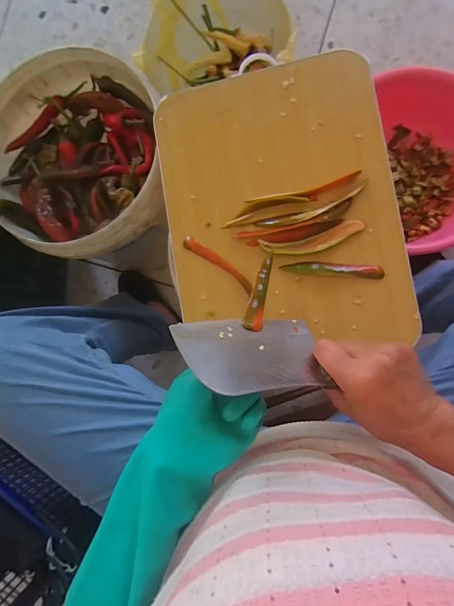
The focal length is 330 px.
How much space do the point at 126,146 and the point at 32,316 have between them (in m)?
0.337

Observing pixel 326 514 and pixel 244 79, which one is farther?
pixel 244 79

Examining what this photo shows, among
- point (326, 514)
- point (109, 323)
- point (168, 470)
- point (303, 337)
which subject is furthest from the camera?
point (109, 323)

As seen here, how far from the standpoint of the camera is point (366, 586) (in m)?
0.164

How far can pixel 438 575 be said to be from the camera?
0.162 m

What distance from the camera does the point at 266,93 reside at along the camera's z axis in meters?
0.438

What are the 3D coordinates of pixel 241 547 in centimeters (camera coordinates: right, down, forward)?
(0.9, 14.6, 19.5)

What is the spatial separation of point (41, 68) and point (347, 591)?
728mm

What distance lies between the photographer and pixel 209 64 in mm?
633

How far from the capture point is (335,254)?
1.354 feet

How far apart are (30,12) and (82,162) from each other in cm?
70.9

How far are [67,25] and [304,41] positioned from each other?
629mm

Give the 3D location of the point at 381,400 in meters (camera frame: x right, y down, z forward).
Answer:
(0.124, 0.079, 0.264)

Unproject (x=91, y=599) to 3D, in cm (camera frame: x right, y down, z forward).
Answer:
(-10.1, 22.2, 24.5)

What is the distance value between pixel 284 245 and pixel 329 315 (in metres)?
0.107

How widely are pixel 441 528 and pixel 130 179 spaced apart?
0.565 metres

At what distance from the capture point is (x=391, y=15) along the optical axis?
0.792m

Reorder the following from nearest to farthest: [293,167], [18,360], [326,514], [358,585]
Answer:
[358,585]
[326,514]
[18,360]
[293,167]

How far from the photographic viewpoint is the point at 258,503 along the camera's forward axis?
23.6 centimetres

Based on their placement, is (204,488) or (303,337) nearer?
(204,488)

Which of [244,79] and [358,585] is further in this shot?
[244,79]

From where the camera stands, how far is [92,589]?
247 millimetres

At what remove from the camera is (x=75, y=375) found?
0.397m
